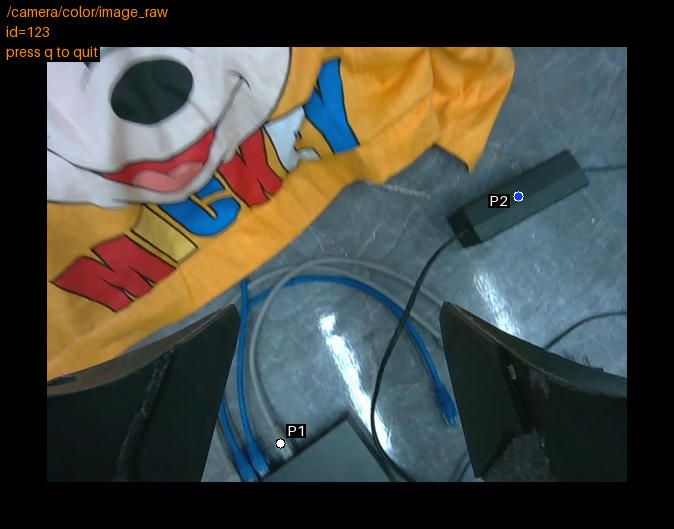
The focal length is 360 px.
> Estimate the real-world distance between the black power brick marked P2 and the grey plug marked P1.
32.0 cm.
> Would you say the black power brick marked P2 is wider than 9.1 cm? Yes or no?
No.
